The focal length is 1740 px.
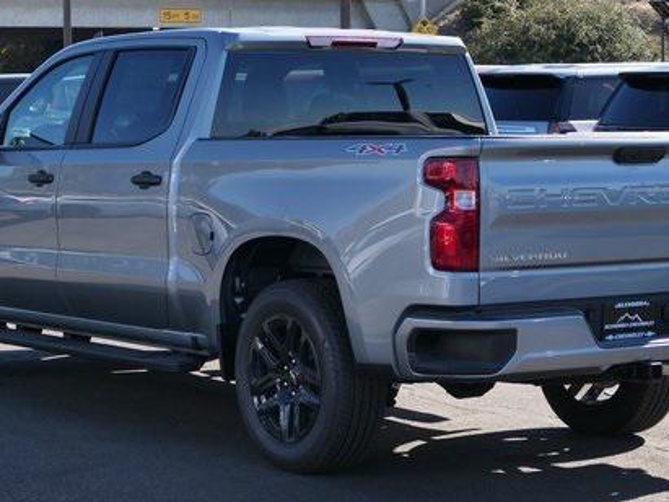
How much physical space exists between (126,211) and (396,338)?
209 cm

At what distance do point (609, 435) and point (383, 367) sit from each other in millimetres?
1964

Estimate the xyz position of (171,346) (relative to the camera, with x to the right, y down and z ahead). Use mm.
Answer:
(-787, 461, 8402)

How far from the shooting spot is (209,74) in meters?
8.39

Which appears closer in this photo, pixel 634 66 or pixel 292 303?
pixel 292 303

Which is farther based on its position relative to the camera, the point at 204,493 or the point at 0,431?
the point at 0,431

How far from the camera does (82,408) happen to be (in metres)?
9.42

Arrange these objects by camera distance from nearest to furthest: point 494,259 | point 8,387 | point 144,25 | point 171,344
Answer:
point 494,259 → point 171,344 → point 8,387 → point 144,25

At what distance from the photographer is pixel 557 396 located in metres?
8.76

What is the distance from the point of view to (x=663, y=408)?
8476mm

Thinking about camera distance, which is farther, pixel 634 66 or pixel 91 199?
pixel 634 66

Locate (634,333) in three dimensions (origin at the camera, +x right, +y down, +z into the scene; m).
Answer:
(1.27, 0.35, 7.34)

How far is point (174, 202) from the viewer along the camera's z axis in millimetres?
8277

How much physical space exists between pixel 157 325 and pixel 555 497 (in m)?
2.27

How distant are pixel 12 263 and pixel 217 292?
193 centimetres

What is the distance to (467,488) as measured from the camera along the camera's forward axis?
750 cm

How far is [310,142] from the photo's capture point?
7.60 m

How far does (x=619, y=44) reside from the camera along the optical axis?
2064 inches

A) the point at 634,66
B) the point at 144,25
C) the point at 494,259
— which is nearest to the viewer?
the point at 494,259

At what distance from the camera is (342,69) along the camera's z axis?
8.63 metres

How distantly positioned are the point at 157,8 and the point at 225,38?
59762mm

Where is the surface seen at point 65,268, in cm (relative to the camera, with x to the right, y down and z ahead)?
(-141, 9, 912)

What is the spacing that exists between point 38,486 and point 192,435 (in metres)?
1.29
